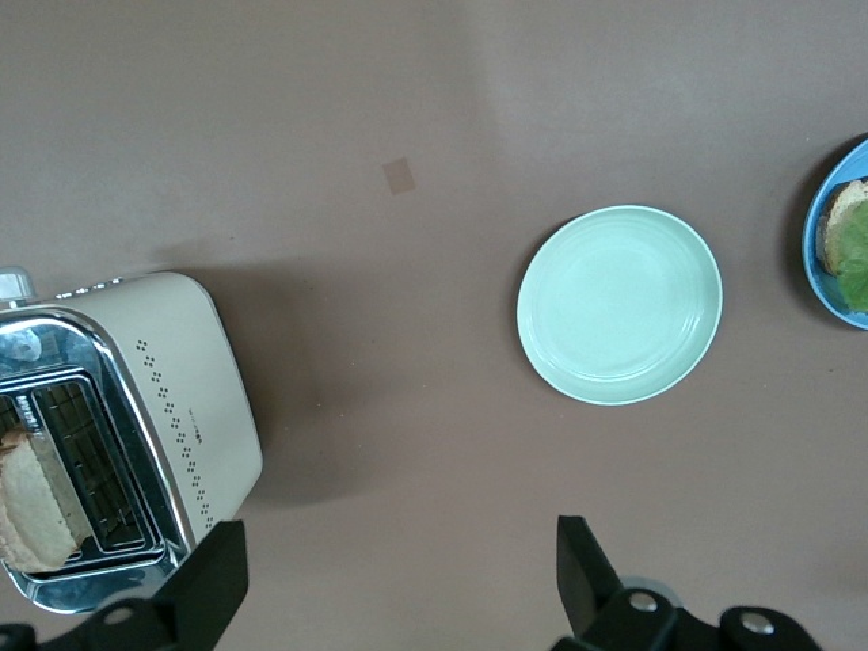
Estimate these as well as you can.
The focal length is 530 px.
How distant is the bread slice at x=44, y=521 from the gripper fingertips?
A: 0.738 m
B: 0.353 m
B
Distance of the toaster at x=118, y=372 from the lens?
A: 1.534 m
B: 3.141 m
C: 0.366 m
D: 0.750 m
C
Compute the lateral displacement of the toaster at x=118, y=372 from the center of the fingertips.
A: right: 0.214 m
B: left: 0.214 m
B
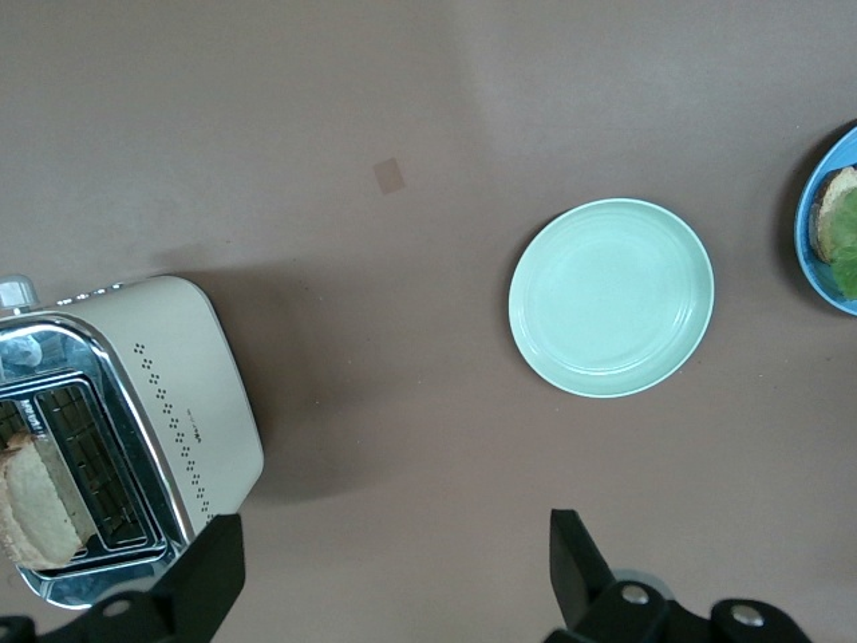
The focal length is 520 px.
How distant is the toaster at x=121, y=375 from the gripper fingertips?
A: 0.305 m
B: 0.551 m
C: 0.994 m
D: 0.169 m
A
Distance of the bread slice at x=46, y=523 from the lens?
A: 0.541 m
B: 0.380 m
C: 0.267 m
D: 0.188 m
B
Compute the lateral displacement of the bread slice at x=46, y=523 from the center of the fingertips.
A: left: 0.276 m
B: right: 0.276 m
A
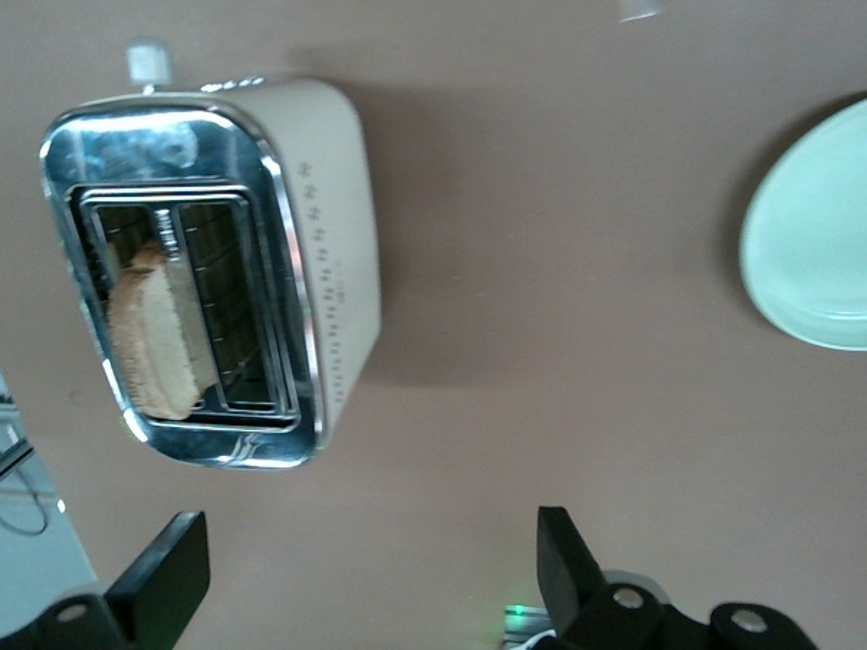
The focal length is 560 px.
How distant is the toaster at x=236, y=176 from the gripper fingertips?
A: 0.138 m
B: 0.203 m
B
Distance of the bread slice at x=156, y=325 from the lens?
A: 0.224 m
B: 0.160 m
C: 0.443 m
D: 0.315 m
D
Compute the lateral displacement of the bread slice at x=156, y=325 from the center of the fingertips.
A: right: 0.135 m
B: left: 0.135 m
B
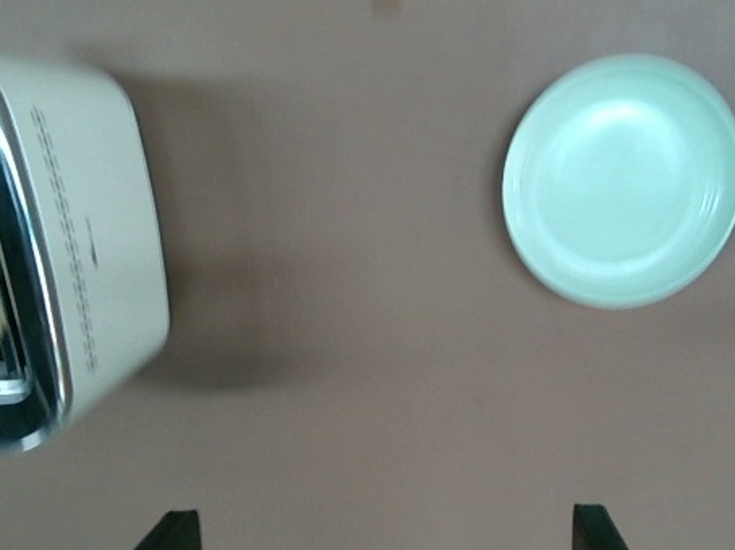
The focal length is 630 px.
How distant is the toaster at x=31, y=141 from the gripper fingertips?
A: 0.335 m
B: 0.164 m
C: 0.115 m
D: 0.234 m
A
